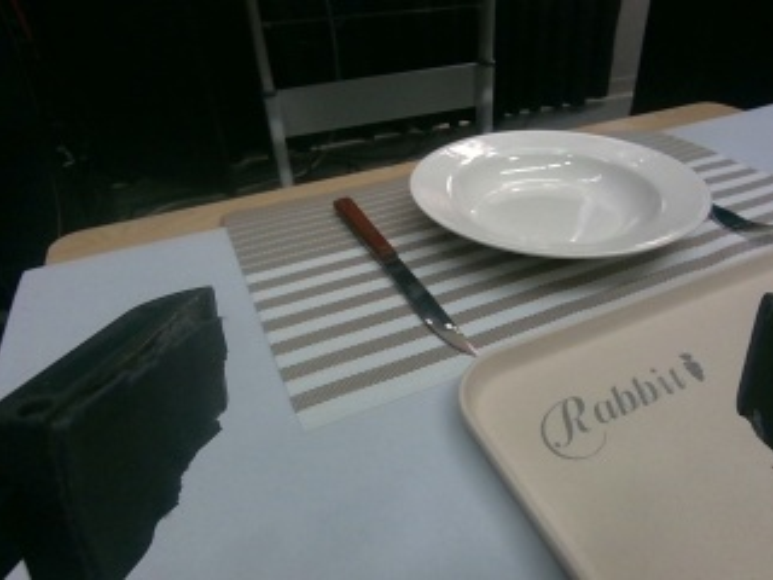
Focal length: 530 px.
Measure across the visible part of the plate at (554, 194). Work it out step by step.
Real size: about 20.5 cm
Edges: (414, 194), (708, 194)
Size in pixels = 708 - 414 = 294 px
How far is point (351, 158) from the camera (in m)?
2.19
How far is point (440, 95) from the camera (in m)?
1.86
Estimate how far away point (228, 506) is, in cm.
21.8
